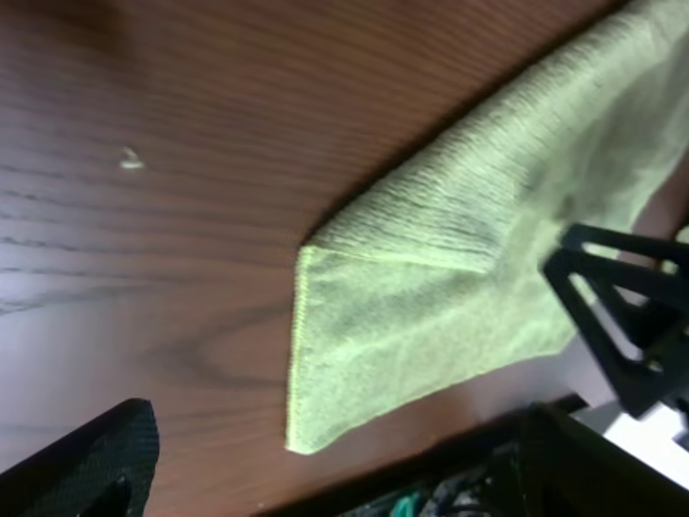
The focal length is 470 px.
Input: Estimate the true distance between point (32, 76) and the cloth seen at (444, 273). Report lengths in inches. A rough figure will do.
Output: about 8 in
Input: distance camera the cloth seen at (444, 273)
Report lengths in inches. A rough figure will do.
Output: about 11 in
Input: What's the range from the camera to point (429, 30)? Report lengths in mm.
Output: about 176 mm
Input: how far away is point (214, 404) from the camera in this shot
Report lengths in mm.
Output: about 230 mm
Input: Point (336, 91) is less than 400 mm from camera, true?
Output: yes
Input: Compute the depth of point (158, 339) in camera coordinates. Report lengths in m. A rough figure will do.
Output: about 0.19 m
